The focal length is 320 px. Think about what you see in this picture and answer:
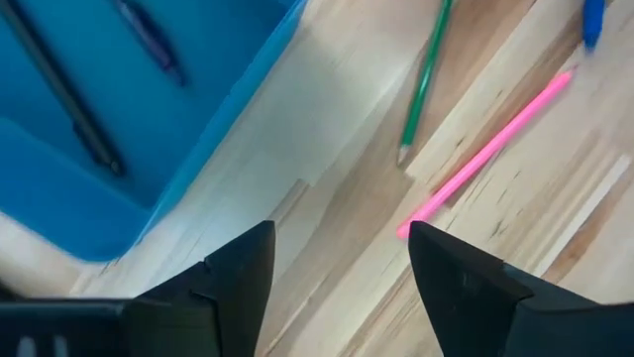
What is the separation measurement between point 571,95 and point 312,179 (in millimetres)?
197

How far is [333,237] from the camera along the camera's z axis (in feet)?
0.735

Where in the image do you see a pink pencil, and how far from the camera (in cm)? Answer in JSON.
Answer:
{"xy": [490, 144], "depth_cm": 22.6}

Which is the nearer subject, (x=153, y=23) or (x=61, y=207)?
(x=61, y=207)

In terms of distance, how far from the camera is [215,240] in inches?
8.59

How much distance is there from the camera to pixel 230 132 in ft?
0.702

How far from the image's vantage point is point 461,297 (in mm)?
76

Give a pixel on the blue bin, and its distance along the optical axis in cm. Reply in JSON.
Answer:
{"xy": [109, 109], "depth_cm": 20.6}

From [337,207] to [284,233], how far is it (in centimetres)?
4.0

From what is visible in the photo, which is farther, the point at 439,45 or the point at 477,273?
the point at 439,45

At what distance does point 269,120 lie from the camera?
0.215m

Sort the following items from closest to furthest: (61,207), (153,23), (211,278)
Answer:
(211,278)
(61,207)
(153,23)

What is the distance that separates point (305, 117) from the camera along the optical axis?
8.54 inches

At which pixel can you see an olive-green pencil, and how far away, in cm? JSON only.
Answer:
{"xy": [424, 84], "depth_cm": 21.9}

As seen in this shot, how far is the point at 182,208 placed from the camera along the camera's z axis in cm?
21.5

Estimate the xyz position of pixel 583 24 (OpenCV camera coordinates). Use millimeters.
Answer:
(188, -112, 226)

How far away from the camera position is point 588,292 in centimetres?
24.2

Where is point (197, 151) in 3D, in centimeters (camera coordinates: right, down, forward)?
(-5.9, -1.5, 15.6)

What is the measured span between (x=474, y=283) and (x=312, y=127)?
0.534ft

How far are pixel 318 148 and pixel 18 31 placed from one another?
0.195 metres
